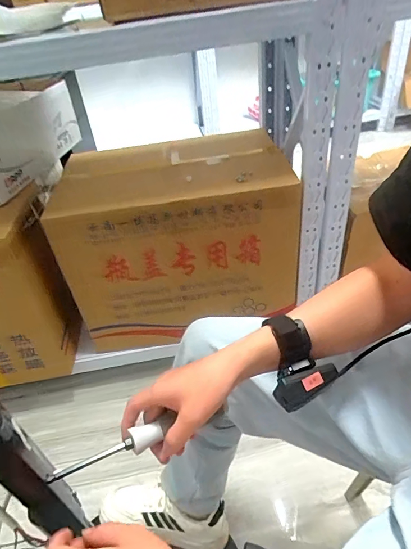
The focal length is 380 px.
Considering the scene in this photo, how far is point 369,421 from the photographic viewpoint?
1.420ft

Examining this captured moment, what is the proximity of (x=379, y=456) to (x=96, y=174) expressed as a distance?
0.95 meters

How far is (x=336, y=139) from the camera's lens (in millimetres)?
777

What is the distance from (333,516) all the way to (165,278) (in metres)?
0.68

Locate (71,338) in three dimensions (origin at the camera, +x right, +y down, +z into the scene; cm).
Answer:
(-38.8, 18.6, 108.2)

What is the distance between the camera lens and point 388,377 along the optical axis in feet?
1.50

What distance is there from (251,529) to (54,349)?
0.69 m

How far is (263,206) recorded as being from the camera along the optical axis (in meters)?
0.88

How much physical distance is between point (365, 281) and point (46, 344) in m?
0.91

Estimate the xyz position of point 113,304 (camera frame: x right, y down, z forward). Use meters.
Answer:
(-0.253, 0.081, 1.033)

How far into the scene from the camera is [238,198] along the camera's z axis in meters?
0.84

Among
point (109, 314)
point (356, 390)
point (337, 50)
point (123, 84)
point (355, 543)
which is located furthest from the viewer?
point (123, 84)

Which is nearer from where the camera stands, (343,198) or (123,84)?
(343,198)

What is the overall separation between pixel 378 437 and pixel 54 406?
104.3 centimetres

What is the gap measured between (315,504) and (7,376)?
882mm

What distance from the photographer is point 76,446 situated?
107.7cm

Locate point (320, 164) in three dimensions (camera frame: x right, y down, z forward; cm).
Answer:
(25.0, -23.8, 81.6)

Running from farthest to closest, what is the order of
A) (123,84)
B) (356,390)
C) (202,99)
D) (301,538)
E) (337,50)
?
(202,99) > (123,84) > (301,538) > (337,50) > (356,390)

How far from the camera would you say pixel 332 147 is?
788mm

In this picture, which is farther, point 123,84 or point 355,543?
point 123,84

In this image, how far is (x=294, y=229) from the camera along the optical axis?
0.98m

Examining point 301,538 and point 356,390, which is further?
point 301,538

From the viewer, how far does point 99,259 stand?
925 mm
